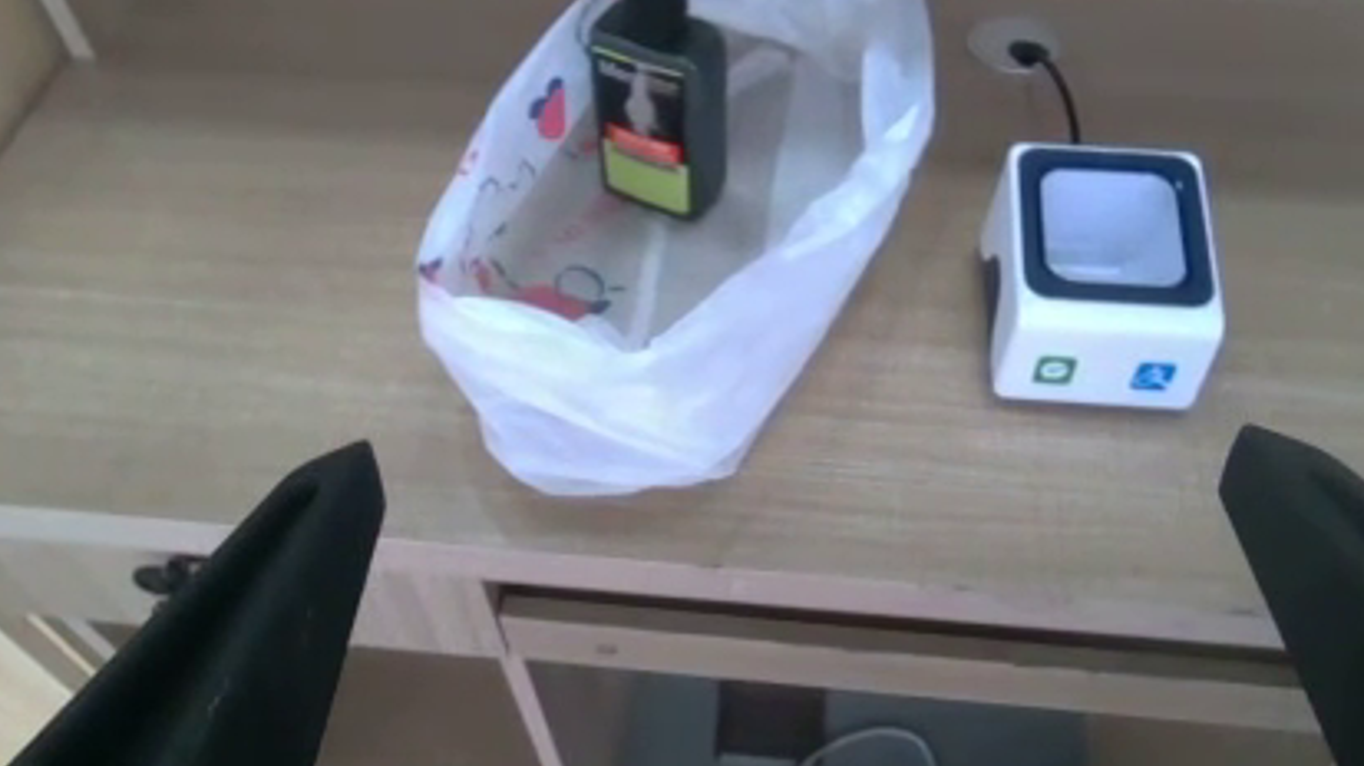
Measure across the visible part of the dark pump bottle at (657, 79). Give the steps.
Physical span ≈ 6.6 cm
Edges: (592, 79), (724, 79)
Span in the image = 724 − 592 = 132 px
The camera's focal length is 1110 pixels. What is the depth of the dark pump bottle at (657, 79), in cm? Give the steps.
Depth = focal length × physical span ÷ span in the image = 1110 × 6.6 ÷ 132 = 55.5 cm
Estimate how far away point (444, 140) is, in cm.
64.6
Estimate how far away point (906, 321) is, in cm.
56.3
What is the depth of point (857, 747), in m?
1.189
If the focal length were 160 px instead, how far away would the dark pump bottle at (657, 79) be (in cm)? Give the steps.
Depth = focal length × physical span ÷ span in the image = 160 × 6.6 ÷ 132 = 8.0 cm
